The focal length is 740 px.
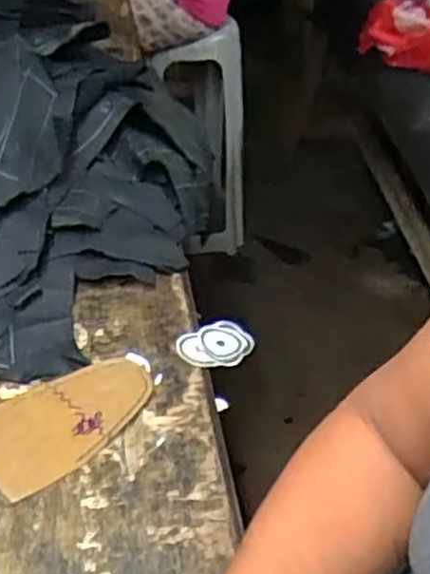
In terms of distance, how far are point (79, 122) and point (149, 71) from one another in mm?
149

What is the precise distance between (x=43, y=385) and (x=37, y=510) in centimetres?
10.9

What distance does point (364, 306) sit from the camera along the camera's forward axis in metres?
1.97

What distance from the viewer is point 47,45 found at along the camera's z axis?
0.76 meters

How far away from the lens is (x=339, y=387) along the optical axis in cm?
174.9

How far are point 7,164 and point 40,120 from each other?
0.06 metres

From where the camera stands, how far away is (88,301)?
614 millimetres

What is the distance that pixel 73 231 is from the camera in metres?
0.64

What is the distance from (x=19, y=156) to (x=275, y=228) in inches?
56.89

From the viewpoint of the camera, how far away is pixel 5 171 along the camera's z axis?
63.6cm

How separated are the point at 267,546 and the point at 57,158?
0.46m

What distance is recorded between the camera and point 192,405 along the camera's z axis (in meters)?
0.53

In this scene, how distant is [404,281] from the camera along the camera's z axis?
2061mm

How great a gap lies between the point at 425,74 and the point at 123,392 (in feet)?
4.56

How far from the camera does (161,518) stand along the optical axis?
445 millimetres

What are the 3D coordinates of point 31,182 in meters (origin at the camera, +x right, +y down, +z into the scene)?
(-0.160, -0.089, 0.646)

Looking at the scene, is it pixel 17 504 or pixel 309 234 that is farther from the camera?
pixel 309 234

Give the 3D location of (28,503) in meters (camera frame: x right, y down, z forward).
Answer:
(-0.117, 0.136, 0.446)

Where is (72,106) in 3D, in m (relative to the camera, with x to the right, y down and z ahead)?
(-0.134, -0.166, 0.704)
